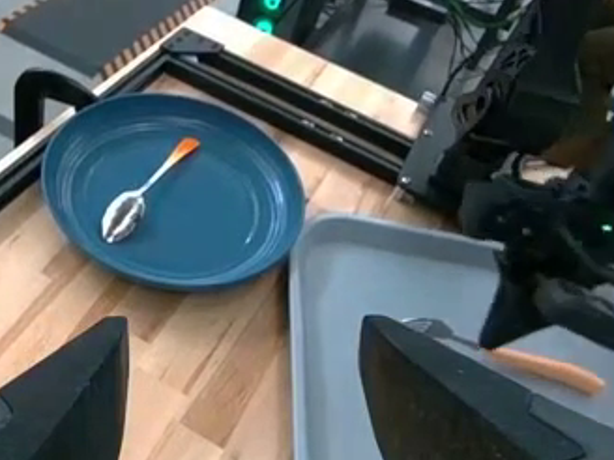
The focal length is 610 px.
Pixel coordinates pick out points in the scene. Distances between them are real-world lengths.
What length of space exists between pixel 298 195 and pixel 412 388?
51.3 centimetres

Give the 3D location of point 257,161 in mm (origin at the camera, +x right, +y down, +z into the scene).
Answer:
(-54, -71, 636)

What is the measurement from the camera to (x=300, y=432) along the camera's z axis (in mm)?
442

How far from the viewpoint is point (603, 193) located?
45.7cm

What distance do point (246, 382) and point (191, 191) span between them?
210 mm

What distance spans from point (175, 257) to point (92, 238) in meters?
0.08

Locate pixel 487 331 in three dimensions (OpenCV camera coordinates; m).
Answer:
(0.145, 0.085, 0.532)

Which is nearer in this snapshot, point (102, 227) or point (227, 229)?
point (102, 227)

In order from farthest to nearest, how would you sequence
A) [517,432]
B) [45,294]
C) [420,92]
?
1. [420,92]
2. [45,294]
3. [517,432]

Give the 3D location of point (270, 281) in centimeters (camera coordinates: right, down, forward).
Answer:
(-3.6, 4.8, 56.3)

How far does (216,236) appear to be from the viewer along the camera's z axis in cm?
57.5

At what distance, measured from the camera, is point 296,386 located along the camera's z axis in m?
0.47

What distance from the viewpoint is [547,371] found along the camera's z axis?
586 mm

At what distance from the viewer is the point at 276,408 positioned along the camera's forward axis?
1.574 feet

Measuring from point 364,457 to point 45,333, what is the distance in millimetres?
265

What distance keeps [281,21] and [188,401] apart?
2.04 m

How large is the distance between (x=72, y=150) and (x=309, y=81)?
0.35m

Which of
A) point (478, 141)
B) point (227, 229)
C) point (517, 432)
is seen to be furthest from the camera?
point (478, 141)

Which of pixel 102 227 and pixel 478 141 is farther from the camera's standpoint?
pixel 478 141

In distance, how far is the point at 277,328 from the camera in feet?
1.75

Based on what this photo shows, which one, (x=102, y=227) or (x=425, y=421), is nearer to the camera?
(x=425, y=421)

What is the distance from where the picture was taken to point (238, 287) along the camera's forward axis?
54.7cm

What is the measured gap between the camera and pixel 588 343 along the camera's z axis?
0.64 meters
